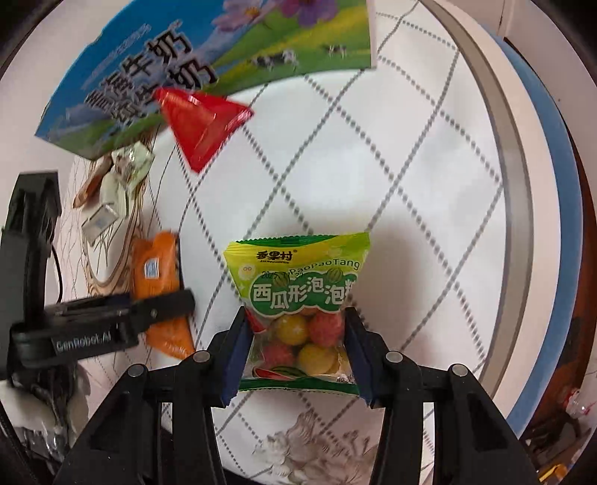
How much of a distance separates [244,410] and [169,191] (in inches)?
7.39

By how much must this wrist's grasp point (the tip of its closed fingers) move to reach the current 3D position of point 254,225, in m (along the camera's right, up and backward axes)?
(-0.028, 0.052, -0.008)

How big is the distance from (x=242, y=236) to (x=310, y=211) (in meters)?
0.05

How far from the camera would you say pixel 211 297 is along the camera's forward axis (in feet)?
0.49

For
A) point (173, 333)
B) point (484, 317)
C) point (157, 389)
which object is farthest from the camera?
point (173, 333)

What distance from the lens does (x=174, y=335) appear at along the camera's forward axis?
160 mm

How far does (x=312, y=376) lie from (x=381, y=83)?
6.73 inches

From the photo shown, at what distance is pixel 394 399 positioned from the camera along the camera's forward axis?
0.176 feet

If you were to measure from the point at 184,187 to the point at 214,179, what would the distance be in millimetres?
32

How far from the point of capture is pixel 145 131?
0.575 ft

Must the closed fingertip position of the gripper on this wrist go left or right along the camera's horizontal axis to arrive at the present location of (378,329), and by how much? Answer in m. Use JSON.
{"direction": "right", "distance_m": 0.043}

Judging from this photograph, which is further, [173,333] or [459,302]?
[173,333]

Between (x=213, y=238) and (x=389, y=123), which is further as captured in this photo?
(x=213, y=238)

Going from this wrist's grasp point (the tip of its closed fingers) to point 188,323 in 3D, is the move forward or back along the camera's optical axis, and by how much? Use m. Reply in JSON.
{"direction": "forward", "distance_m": 0.031}

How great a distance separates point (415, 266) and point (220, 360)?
10.0 centimetres

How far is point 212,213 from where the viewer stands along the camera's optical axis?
5.86 inches

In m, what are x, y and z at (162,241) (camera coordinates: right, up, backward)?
(-0.111, 0.008, -0.165)

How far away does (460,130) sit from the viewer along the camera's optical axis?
0.302 ft

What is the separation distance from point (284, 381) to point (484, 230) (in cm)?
13.2

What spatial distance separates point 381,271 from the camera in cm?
11.3

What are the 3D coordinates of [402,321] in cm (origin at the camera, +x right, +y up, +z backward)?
(5.6, -3.8, -11.0)

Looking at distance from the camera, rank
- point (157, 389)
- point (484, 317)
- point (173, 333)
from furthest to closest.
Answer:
1. point (173, 333)
2. point (484, 317)
3. point (157, 389)

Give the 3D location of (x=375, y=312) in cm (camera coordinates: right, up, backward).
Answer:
(4.2, -3.3, -11.5)

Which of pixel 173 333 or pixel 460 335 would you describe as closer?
pixel 460 335

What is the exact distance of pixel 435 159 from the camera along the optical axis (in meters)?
0.10

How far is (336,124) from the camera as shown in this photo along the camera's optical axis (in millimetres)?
119

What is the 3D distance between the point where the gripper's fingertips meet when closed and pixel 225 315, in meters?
0.05
